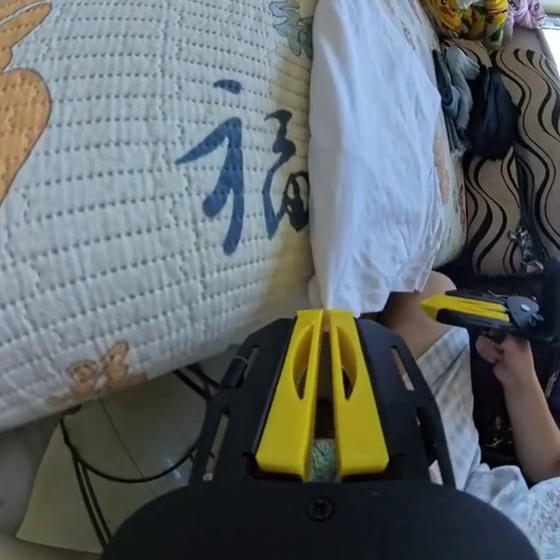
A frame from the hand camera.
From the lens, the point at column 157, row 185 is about 0.126 meters away.
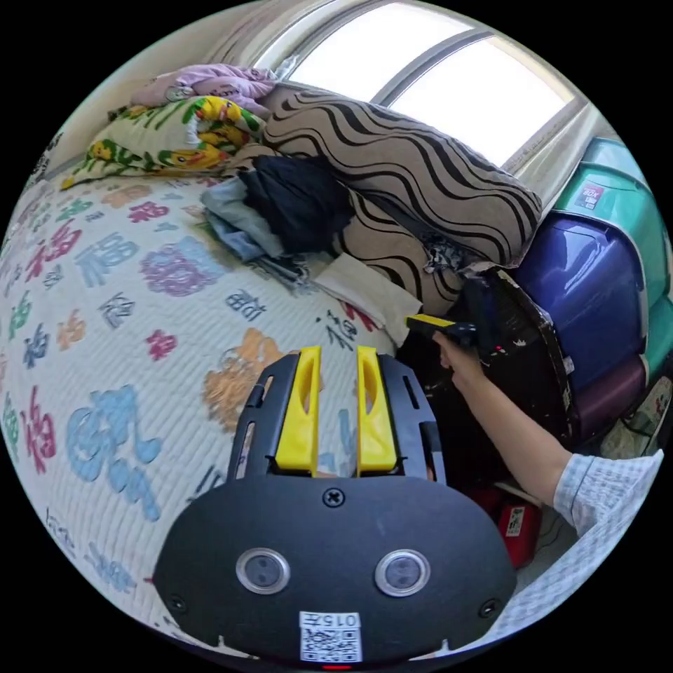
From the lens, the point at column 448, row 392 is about 0.478 meters away.
